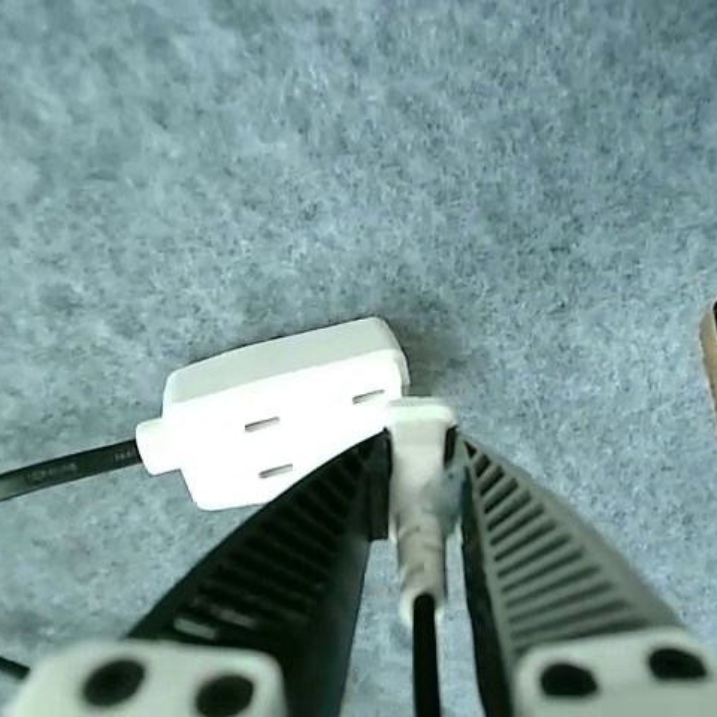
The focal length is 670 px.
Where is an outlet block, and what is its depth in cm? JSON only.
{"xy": [280, 411], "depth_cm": 13.2}
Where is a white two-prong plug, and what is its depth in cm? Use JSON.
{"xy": [421, 516], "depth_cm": 12.0}
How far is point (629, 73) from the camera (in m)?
0.140
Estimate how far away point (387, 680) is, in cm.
20.4
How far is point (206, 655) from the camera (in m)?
0.076
